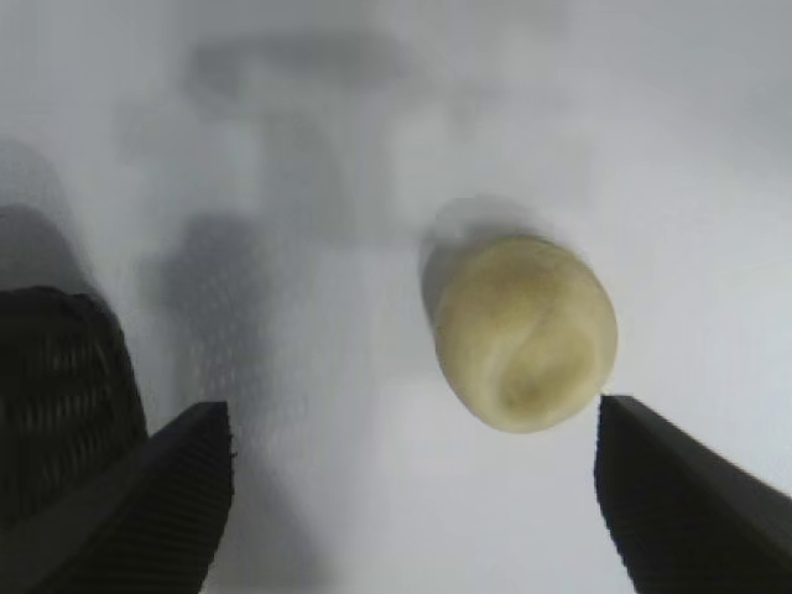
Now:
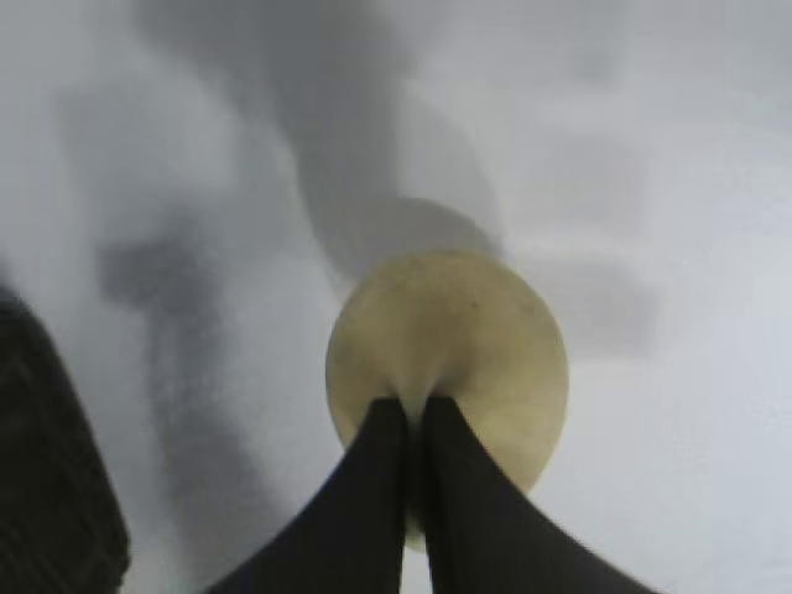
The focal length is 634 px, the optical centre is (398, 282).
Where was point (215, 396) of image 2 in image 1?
[252, 390]
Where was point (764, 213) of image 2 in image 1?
[742, 244]
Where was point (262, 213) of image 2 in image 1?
[308, 227]
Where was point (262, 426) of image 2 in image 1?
[293, 418]
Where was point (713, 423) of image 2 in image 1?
[696, 428]
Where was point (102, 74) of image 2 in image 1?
[177, 102]
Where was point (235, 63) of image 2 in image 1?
[294, 98]
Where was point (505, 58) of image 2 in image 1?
[525, 105]
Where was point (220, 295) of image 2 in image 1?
[265, 298]
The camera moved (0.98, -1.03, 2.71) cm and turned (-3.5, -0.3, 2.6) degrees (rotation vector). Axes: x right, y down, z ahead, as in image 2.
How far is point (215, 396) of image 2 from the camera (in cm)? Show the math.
Same point in image 1: (252, 390)
Lens distortion: small
Corrected for the turn = (252, 390) rotated by (3.5, 0.3, -2.6) degrees = (261, 357)
Shift in x = 261 - 215 = 46 px
Pixels from centre = 261 - 398 = -137 px
Depth = (focal length × move right - pixels from centre × move ahead) / shift = (634 × 0.98 - (-137) × 2.71) / 46 = (621.32 - (-371.27)) / 46 = 992.59 / 46 = 21.6 cm
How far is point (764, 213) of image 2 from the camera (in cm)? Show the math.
Same point in image 1: (742, 244)
Lens distortion: small
Corrected for the turn = (742, 244) rotated by (3.5, 0.3, -2.6) degrees = (746, 189)
Shift in y = 189 - 213 = -24 px
Pixels from centre = 189 - 282 = -93 px
Depth = (focal length × move down - pixels from centre × move ahead) / shift = (634 × (-1.03) - (-93) × 2.71) / (-24) = (-653.02 - (-252.03)) / (-24) = -400.99 / (-24) = 16.7 cm
